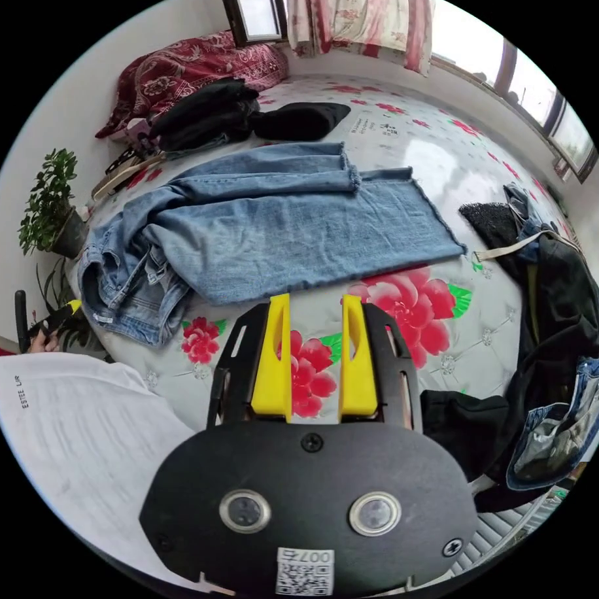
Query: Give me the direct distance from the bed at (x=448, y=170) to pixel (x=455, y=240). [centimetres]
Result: 34.4
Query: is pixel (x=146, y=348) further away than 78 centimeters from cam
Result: no
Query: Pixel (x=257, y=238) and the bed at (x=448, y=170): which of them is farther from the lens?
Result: bed at (x=448, y=170)
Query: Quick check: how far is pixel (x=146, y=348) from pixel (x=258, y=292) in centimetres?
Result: 29.7
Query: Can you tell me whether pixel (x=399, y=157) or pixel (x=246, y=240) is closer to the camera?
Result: pixel (x=246, y=240)
